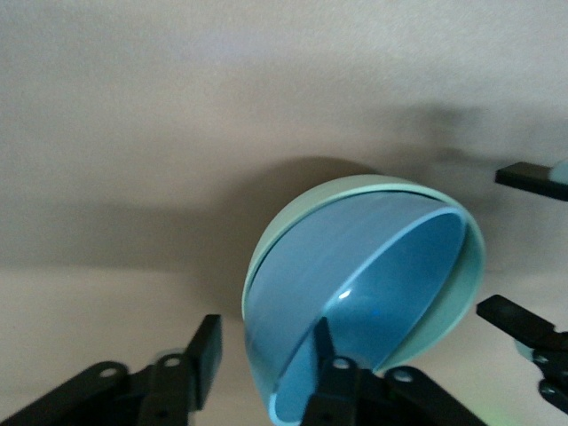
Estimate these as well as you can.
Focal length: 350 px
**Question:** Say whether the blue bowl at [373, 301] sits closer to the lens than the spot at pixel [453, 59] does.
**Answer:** no

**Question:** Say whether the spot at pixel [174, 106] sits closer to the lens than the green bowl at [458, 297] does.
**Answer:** yes

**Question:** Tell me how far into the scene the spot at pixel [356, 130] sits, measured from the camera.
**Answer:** approximately 19.5 cm

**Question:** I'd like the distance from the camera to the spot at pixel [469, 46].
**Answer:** approximately 18.2 cm

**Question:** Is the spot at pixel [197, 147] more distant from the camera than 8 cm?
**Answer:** yes

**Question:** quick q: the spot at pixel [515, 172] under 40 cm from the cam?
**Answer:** yes

